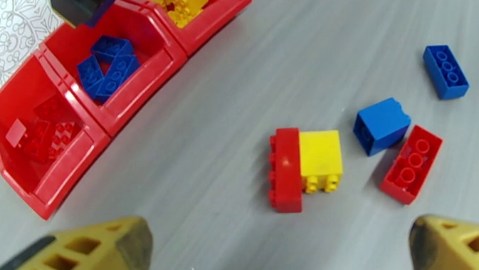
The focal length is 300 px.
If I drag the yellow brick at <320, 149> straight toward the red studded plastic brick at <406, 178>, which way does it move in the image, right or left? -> right
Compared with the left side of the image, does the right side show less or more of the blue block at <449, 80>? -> more
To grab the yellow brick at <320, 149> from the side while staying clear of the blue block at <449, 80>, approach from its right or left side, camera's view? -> left
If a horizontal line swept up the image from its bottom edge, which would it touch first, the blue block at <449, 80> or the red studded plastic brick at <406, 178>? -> the red studded plastic brick
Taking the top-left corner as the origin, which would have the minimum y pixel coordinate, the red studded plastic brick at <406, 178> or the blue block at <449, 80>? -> the blue block
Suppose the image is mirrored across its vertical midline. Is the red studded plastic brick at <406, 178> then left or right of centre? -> left
